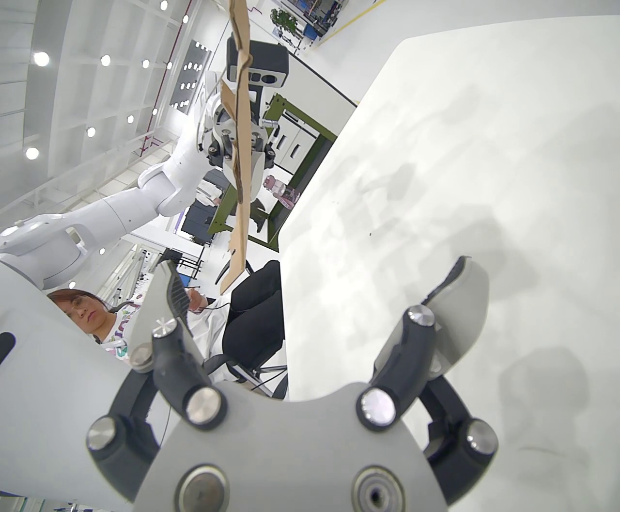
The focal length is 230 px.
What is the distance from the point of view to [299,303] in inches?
18.87

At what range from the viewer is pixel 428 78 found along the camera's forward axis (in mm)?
375

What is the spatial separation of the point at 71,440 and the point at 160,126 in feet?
25.281

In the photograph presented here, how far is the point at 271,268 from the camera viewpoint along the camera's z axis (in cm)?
90.8

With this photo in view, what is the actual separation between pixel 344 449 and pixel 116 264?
258.81 inches

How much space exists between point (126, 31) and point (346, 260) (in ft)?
21.752

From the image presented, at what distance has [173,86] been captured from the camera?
18.583ft

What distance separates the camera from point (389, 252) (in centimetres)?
31.4

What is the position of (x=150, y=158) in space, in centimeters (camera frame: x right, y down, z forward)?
(-412.4, -239.2, 610.2)

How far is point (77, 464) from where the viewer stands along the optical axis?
0.272 m

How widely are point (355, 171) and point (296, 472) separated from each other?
49.1cm

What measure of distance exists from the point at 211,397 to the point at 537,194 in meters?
0.269

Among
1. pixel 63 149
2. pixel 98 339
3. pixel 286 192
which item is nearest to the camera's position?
pixel 98 339

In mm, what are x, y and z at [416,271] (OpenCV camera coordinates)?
(132, 29, 264)

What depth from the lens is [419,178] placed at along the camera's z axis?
31.4 centimetres

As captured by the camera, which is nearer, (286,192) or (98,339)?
(98,339)

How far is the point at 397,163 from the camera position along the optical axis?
1.203 feet

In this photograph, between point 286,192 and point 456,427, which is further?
point 286,192

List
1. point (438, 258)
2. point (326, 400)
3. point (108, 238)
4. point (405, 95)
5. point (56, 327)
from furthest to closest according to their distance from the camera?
point (108, 238) > point (405, 95) > point (56, 327) > point (438, 258) > point (326, 400)

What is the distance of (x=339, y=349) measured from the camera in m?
0.329

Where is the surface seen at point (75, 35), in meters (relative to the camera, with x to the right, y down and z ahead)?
(-3.687, -3.434, 3.225)

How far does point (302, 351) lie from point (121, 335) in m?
0.802
